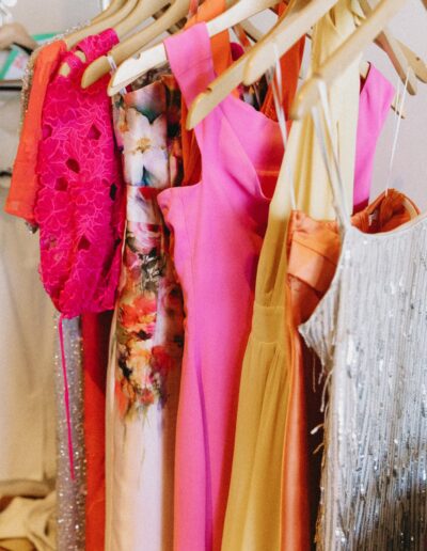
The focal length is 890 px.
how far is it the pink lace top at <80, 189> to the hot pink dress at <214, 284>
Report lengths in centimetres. 30.5 centimetres
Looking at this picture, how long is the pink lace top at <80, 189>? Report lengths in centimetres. 50.3 centimetres
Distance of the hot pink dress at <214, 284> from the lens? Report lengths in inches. 62.5 inches
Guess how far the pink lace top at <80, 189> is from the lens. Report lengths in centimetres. 163.8 centimetres
